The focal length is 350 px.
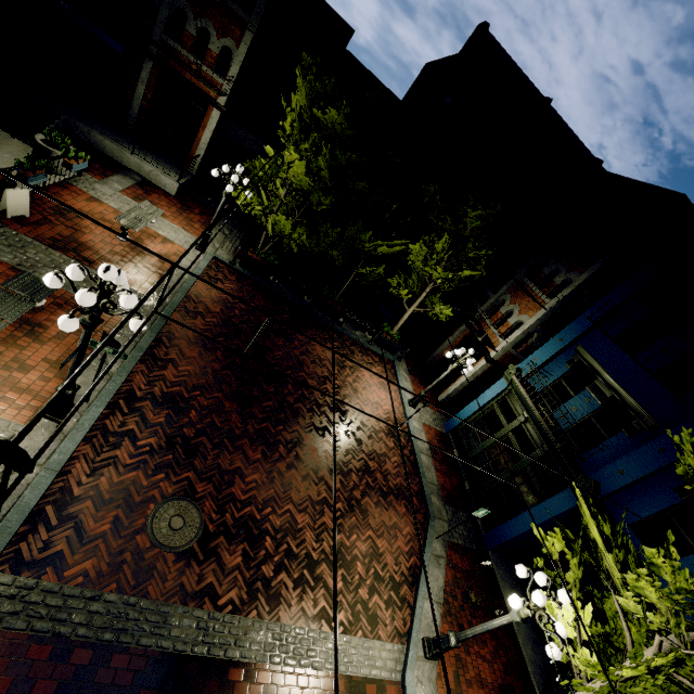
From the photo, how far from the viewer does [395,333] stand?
58.9ft

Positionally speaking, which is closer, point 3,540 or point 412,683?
point 3,540

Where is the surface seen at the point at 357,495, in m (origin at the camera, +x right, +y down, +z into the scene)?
(0.30, 4.31, 10.10)

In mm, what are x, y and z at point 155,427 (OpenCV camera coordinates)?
(-4333, 1829, 7855)

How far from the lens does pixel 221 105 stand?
607 inches

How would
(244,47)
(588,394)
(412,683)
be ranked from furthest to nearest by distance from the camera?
1. (244,47)
2. (588,394)
3. (412,683)

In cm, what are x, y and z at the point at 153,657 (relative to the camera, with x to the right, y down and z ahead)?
(-297, 477, 532)

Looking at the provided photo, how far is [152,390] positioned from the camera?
8.44m

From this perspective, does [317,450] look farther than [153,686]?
Yes

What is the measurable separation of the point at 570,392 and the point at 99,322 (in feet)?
45.0

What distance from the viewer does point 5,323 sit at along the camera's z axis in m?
6.73

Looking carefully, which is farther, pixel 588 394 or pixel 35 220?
pixel 588 394

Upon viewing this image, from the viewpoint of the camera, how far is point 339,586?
25.9 feet

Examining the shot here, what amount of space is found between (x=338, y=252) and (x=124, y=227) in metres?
8.10

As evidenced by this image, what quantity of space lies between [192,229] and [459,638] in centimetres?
1601

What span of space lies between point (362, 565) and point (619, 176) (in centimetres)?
1750

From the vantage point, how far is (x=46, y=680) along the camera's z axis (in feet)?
15.0

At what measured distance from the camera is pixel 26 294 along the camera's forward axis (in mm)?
7453

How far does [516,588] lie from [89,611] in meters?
11.7

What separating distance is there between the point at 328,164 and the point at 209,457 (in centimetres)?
1078

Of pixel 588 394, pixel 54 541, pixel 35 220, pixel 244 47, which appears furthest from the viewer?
pixel 244 47

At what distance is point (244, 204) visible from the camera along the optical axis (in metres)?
14.0

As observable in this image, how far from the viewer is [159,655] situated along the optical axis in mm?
5383
